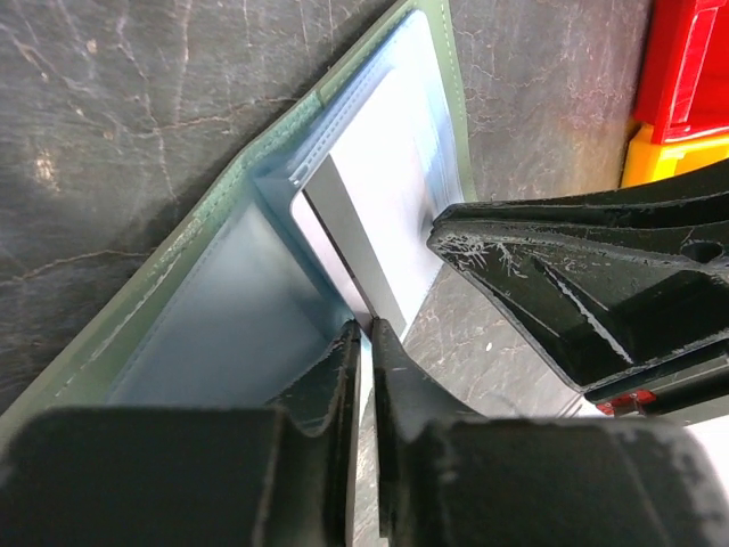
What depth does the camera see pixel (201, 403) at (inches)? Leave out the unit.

4.3

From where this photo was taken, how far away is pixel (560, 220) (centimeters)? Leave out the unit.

15.3

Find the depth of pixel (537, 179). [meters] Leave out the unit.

0.267

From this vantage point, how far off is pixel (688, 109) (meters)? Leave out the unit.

0.377

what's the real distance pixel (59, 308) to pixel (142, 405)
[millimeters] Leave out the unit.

26

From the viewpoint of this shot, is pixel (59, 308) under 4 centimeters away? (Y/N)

N

